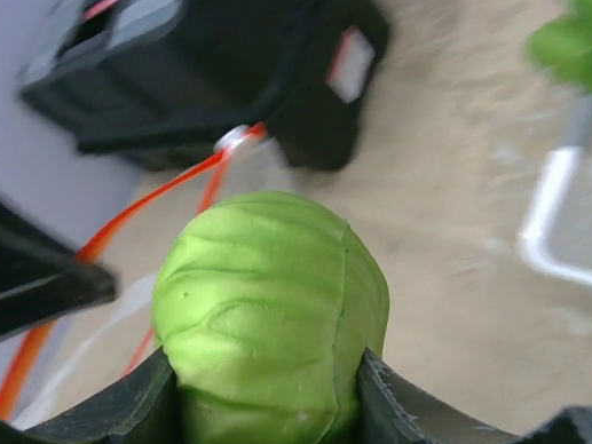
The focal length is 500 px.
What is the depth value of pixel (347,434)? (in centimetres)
10.4 cm.
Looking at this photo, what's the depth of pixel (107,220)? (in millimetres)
735 mm.
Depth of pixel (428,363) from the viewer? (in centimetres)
34.5 cm.
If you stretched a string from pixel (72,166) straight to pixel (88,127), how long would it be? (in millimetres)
132 mm.
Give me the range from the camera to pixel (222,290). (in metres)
0.107 m.
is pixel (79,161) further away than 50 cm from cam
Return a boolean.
True
